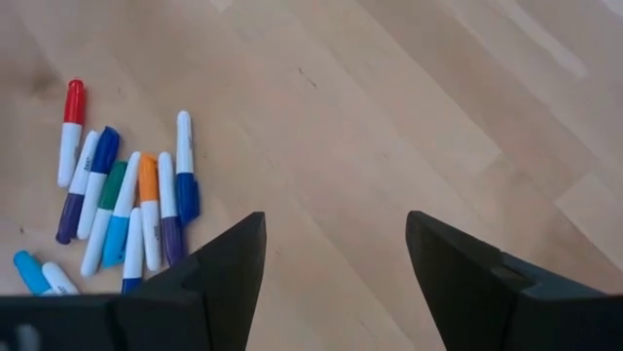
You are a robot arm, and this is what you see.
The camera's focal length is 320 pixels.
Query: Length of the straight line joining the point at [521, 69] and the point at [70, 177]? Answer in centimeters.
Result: ~36.3 cm
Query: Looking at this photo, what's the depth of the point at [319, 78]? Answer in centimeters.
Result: ~25.3 cm
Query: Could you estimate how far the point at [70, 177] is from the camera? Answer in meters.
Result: ~0.246 m
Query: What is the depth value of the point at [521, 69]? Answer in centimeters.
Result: ~24.3 cm
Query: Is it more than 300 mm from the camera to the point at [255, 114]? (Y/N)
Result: N
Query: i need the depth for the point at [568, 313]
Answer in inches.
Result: ~1.9 in
